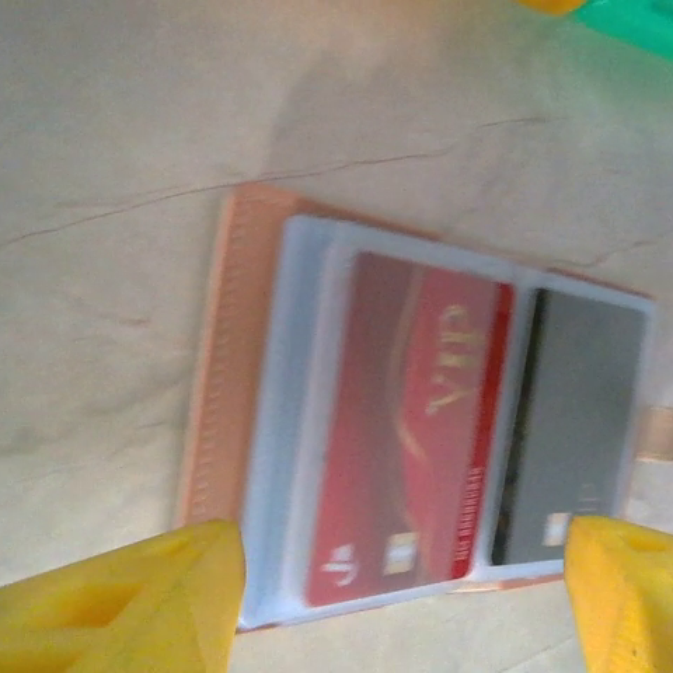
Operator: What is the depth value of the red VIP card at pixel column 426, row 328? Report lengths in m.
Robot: 0.140
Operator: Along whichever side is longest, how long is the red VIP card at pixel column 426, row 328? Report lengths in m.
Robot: 0.085
